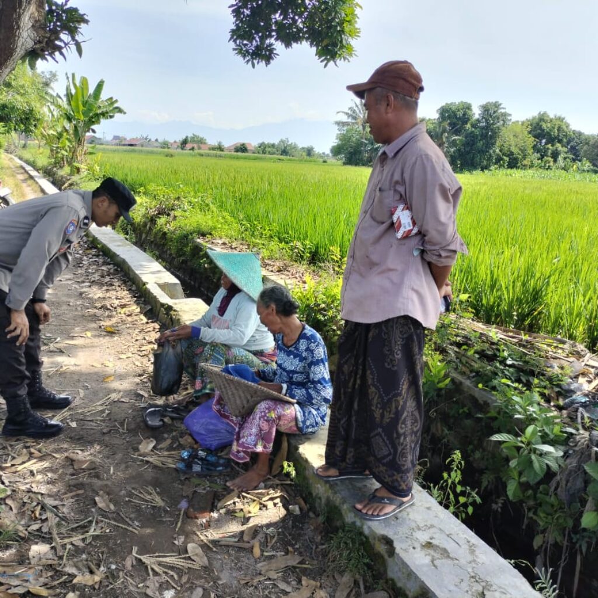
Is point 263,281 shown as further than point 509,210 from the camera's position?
No

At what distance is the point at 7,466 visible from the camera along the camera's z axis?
2.46 metres

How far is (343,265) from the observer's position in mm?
4598

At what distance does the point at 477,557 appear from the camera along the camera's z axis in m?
1.70

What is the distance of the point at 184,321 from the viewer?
394 centimetres

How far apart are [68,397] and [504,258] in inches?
123

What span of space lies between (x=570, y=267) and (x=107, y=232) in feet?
23.0

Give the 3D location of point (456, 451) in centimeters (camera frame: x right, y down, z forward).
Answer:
(74, 71, 235)

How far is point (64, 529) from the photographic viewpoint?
6.77ft

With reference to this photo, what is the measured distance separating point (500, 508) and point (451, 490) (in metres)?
0.36

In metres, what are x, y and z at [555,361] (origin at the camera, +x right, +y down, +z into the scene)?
(1.33, 0.32, 2.61)

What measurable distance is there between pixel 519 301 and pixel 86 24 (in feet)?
11.2

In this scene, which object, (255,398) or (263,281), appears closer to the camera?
(255,398)

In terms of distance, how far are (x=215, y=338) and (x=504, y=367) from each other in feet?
5.23

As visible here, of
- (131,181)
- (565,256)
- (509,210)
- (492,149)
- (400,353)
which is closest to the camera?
(400,353)

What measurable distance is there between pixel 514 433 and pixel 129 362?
2743 millimetres

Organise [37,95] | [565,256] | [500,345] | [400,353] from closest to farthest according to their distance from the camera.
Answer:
[400,353] < [500,345] < [565,256] < [37,95]

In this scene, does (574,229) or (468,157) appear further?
(468,157)

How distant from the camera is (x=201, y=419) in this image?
269cm

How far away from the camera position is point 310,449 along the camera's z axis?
2426 millimetres

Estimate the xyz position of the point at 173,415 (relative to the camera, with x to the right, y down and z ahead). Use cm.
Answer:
(-76, 70, 303)

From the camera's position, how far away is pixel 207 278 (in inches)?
238

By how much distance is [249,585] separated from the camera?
6.21ft
